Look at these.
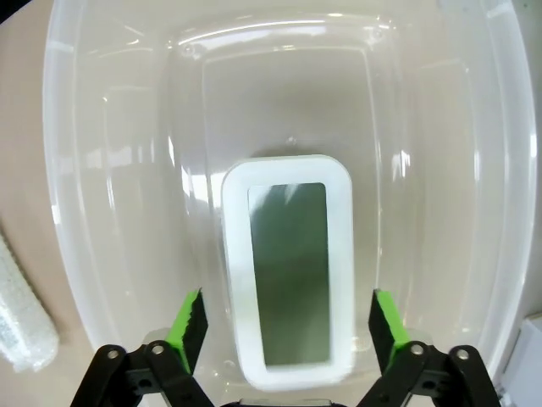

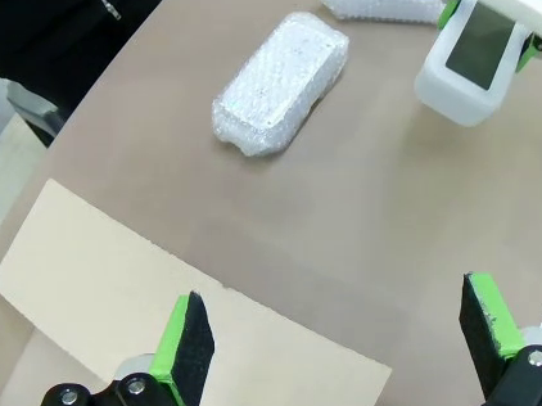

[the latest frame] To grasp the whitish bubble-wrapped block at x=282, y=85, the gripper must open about 88 millimeters.
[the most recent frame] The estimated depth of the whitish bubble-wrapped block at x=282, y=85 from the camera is 480 millimeters.
